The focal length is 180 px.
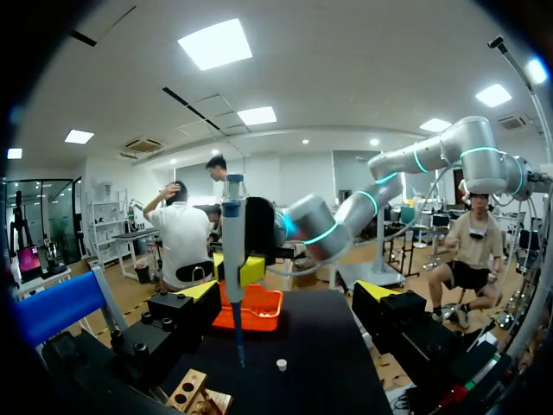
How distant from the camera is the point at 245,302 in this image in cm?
58.7

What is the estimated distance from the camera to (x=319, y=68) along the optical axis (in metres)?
1.60

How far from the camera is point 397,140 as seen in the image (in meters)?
3.77

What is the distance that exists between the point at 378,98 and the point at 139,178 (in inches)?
239.65

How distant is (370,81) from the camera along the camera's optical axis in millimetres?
1748

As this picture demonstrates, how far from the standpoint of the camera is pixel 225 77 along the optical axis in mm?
1626

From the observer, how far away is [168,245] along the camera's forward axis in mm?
1090

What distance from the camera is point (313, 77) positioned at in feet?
5.90

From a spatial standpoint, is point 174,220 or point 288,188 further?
point 288,188

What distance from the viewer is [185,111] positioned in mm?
2199

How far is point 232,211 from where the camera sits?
0.18 metres

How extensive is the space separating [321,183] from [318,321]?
5.02 metres

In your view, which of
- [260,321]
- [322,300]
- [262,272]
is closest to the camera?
[262,272]

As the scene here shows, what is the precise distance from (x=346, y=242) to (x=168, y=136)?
13.028ft

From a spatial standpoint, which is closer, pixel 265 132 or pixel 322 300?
pixel 322 300

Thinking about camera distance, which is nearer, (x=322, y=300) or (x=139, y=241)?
(x=322, y=300)

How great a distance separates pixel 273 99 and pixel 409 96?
212.6 cm

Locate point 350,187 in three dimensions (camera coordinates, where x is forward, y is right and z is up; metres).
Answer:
(5.246, 1.961, 0.864)

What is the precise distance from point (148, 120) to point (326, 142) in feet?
13.14

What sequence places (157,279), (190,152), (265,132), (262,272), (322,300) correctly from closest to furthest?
(262,272), (322,300), (157,279), (265,132), (190,152)

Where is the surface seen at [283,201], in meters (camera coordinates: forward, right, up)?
(5.338, -0.038, 0.408)

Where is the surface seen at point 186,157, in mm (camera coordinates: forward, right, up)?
(4428, -2772, 1629)

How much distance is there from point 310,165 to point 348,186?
130.1 centimetres
